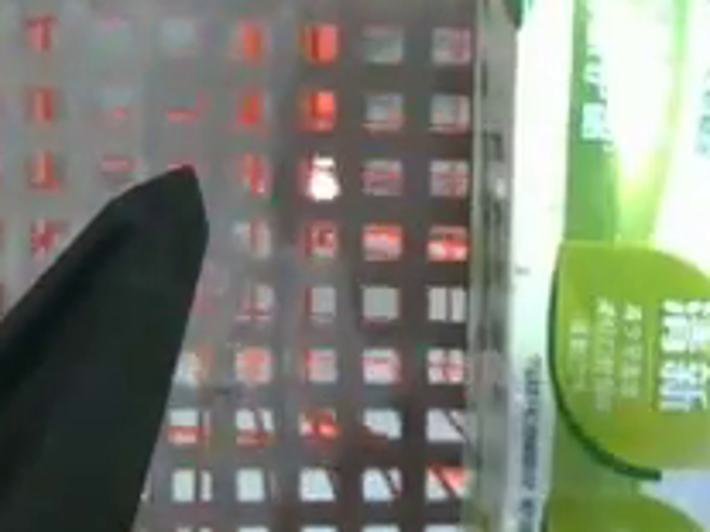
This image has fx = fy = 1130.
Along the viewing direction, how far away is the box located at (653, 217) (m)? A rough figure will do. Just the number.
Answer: 0.14
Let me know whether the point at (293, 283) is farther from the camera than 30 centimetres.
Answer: no
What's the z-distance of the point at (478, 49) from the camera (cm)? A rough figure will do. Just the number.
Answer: 19
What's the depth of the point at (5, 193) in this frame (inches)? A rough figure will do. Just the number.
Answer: 8
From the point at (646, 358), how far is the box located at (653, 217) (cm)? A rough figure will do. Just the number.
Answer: 2
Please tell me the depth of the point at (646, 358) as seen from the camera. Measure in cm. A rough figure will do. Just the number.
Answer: 15
